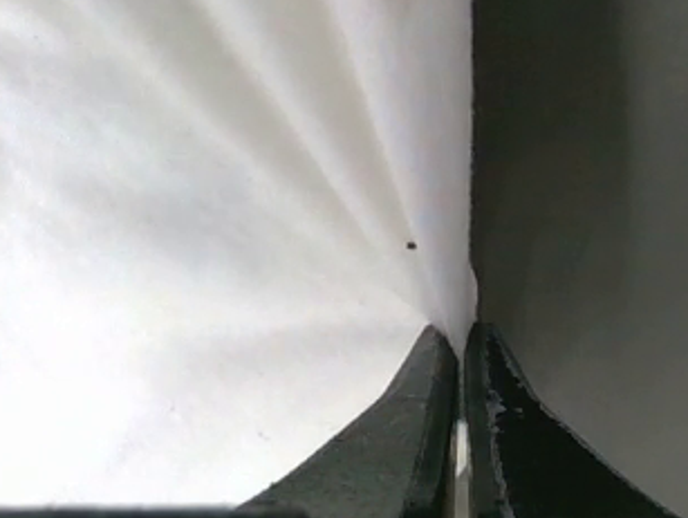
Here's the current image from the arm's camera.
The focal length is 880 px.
Depth to the spot at (624, 389), please. [millimetres] No need to be exact. Number only.
Answer: 165
the depth at the spot at (173, 384) (millimetres)? No need to be exact. Number only.
Answer: 195
Does the spot at (187, 407) appear closer to the camera than the spot at (420, 99) in this picture? Answer yes or no.
Answer: no
please estimate depth for the spot at (5, 274)
[millimetres] No need to be exact. Number only.
Answer: 195
Determine the distance from the spot at (319, 16) to the spot at (420, 99). [millimetres] No need to be exact. Number only.
Answer: 22
What is the depth value of the spot at (319, 16) (millimetres)? No need to be exact. Number only.
Answer: 146
Find the distance between the spot at (131, 14) and the camera. [millimetres] No need to be exact. Number only.
Answer: 158
What is the true 3D distance from the spot at (5, 274) to the spot at (187, 407) (millimetres)? No need to be exact. Number only.
Answer: 46
